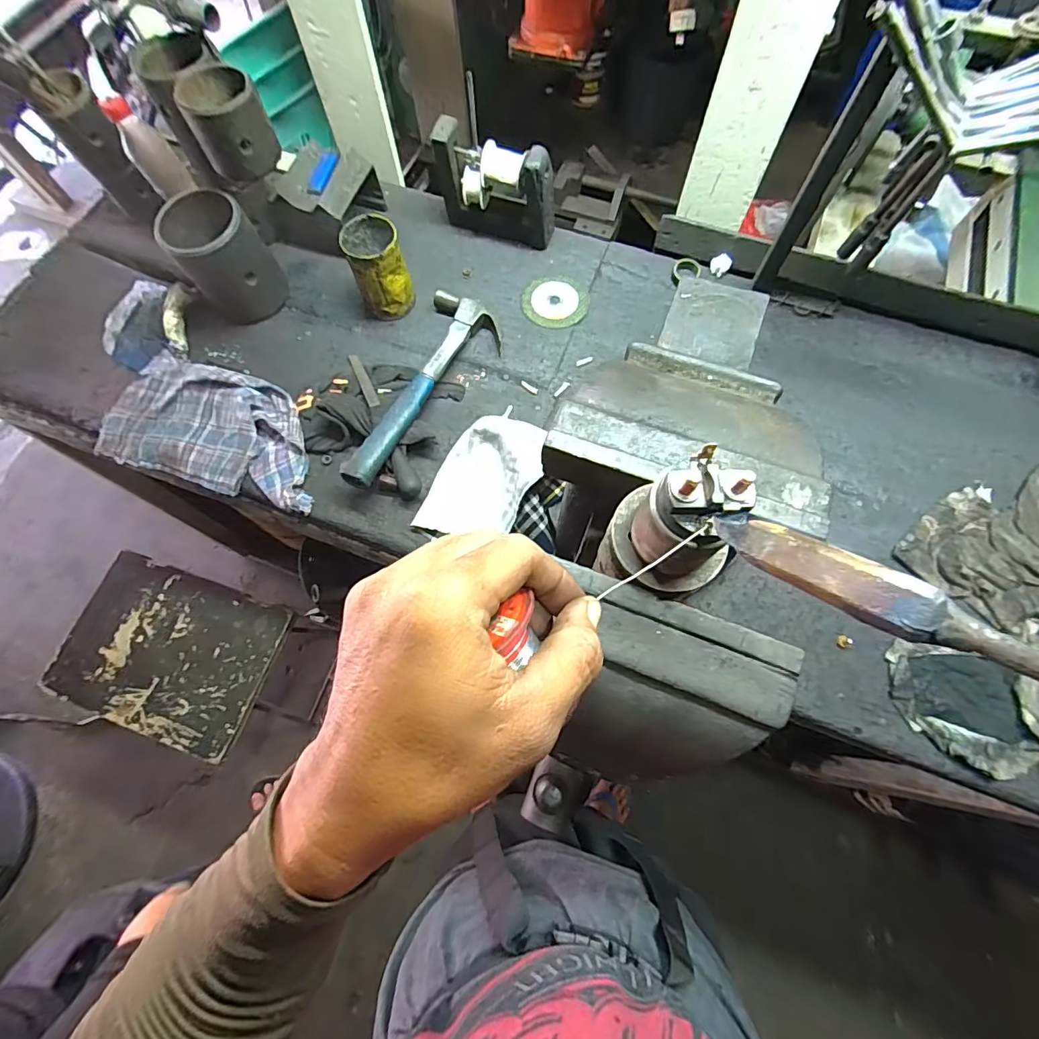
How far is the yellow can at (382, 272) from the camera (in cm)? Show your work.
Opposite edges: (362, 213), (394, 319)
Actual span: about 15.5 cm
Span in pixels = sqrt((394 - 362)^2 + (319 - 213)^2) = 111 px
Focal length: about 490 px
Distance = focal length * actual span / span in pixels = 490 * 15.5 / 111 = 68.4 cm
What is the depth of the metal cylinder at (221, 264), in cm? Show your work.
Opposite edges: (174, 197), (275, 314)
Actual span: about 21.6 cm
Span in pixels = sqrt((275 - 174)^2 + (314 - 197)^2) = 155 px
Distance = focal length * actual span / span in pixels = 490 * 21.6 / 155 = 68.3 cm
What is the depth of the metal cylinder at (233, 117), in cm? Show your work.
Opposite edges: (201, 65), (258, 181)
Actual span: about 15.7 cm
Span in pixels = sqrt((258 - 201)^2 + (181 - 65)^2) = 129 px
Distance = focal length * actual span / span in pixels = 490 * 15.7 / 129 = 59.6 cm
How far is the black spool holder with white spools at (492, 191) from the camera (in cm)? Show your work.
Opposite edges: (440, 115), (545, 248)
Actual span: about 24.4 cm
Span in pixels = sqrt((545 - 440)^2 + (248 - 115)^2) = 169 px
Distance = focal length * actual span / span in pixels = 490 * 24.4 / 169 = 70.7 cm
